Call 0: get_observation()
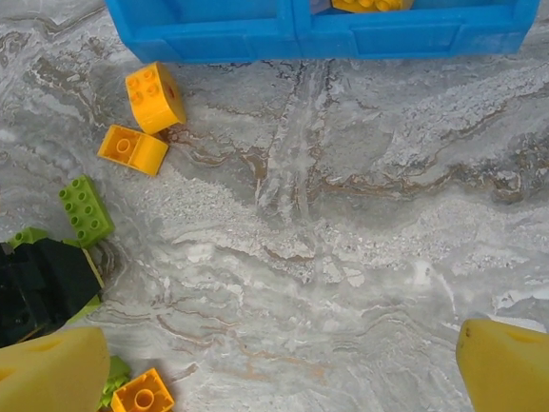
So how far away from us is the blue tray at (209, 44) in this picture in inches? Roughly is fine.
I'd say 11 in.
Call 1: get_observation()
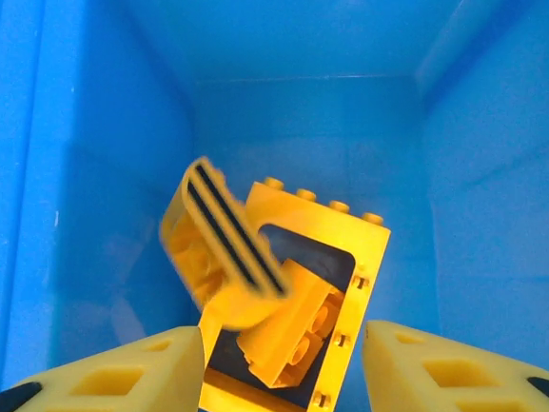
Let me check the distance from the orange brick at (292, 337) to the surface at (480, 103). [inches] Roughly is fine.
That's roughly 5 in.
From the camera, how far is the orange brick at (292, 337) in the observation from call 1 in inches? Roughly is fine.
About 6 in.
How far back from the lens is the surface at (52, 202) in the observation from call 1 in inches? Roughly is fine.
4 in.
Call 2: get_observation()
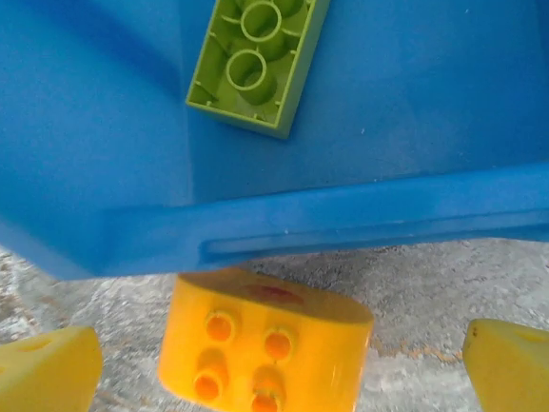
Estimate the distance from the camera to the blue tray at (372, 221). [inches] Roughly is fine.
Estimated at 3 in.
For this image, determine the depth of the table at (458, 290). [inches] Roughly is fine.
It's roughly 5 in from the lens.
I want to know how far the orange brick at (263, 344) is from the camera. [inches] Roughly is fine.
It's roughly 4 in from the lens.
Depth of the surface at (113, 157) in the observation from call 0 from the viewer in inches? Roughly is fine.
I'd say 13 in.
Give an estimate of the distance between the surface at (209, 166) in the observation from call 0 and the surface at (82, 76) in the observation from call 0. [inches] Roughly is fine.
They're about 8 in apart.
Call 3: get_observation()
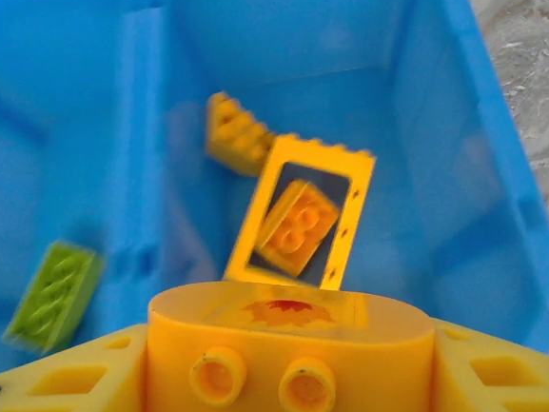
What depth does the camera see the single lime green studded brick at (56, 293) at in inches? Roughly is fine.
10 in from the camera.
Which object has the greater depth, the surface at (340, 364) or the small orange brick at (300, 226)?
the small orange brick at (300, 226)
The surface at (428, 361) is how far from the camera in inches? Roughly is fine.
Estimated at 3 in.
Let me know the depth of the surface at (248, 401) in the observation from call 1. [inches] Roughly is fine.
Depth: 6 in.
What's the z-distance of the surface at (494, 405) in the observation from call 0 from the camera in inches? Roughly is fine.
Close to 3 in.
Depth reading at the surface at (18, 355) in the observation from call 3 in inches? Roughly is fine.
I'd say 9 in.
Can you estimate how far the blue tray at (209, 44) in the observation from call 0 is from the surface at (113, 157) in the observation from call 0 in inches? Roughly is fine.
About 5 in apart.
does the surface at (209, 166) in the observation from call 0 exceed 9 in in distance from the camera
yes
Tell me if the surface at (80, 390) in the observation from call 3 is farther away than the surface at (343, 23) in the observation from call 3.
no
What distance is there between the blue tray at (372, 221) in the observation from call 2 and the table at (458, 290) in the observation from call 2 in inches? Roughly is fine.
About 3 in.
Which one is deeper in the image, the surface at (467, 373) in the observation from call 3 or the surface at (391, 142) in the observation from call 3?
Farther: the surface at (391, 142) in the observation from call 3
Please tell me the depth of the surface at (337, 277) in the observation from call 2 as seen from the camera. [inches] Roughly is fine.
5 in.
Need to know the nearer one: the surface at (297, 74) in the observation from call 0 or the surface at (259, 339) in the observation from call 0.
Going with the surface at (259, 339) in the observation from call 0.
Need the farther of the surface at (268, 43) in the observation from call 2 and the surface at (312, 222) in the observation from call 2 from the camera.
The surface at (268, 43) in the observation from call 2 is the farther one.
